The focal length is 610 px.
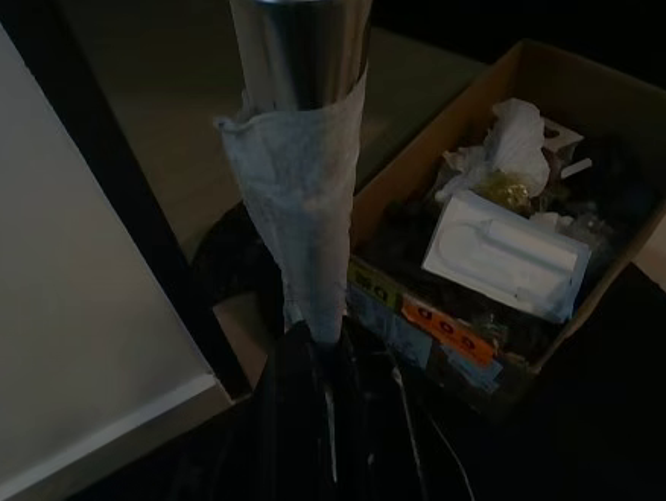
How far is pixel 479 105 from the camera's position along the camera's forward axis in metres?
0.890

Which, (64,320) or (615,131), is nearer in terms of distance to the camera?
(64,320)

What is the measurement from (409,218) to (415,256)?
0.084 meters

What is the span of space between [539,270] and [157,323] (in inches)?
17.22

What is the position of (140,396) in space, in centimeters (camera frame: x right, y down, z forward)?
(-22.3, 17.0, 68.5)

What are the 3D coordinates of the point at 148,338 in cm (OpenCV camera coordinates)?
(-19.2, 9.2, 61.8)

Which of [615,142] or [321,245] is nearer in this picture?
[321,245]

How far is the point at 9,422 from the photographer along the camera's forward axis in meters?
0.587

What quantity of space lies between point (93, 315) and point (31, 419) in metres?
0.158

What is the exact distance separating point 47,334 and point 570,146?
0.715 meters

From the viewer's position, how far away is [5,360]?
521 millimetres

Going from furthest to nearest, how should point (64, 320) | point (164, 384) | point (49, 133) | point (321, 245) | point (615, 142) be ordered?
point (615, 142), point (164, 384), point (64, 320), point (49, 133), point (321, 245)

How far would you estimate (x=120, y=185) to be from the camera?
45.3cm

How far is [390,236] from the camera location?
2.645 ft

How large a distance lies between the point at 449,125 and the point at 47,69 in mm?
597

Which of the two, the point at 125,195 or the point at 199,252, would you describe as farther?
the point at 199,252

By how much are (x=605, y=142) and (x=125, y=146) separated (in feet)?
2.269

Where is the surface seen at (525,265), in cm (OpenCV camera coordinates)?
(22.2, 1.9, 72.4)

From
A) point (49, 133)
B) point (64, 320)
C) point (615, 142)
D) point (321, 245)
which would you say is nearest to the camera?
point (321, 245)

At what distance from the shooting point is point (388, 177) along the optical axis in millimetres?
806

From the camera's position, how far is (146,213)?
484 mm

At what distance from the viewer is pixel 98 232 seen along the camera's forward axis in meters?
0.485

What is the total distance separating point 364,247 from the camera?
2.644 feet
